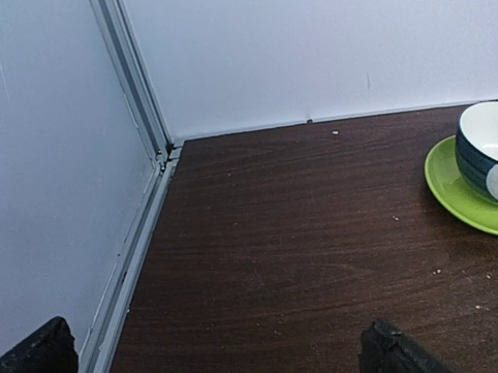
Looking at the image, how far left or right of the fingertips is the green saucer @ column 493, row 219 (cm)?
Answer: right by 24cm
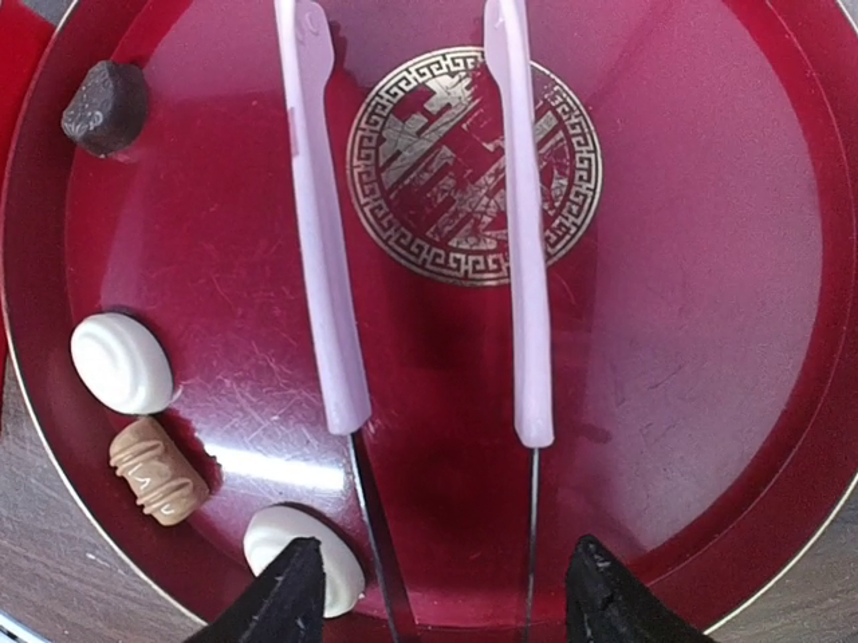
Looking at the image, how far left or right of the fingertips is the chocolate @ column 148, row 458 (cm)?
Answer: left by 8cm
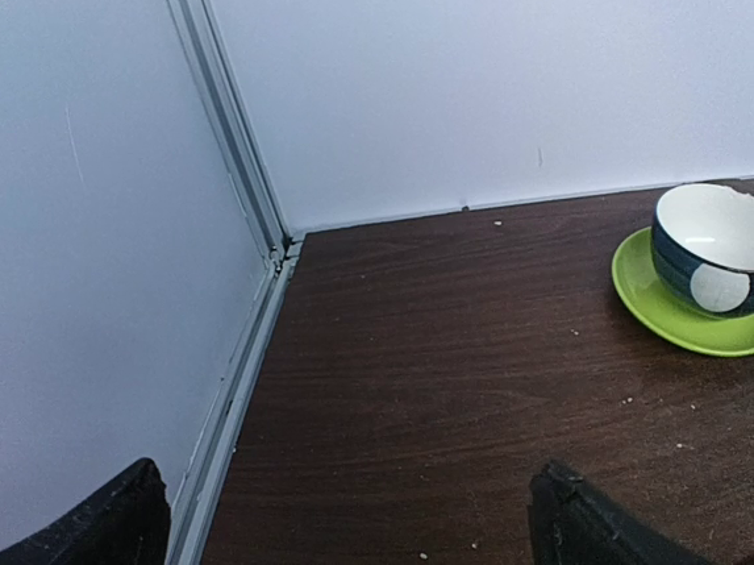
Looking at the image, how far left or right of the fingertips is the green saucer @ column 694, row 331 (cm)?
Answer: right by 23cm
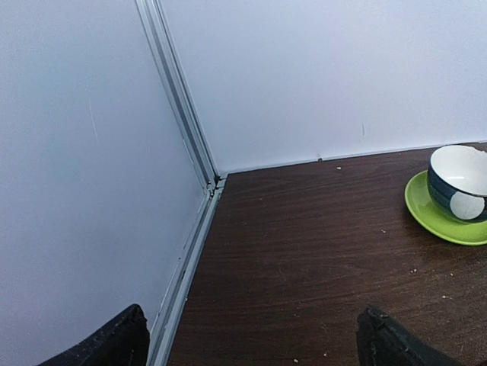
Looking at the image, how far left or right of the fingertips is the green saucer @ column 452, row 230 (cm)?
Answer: right by 23cm
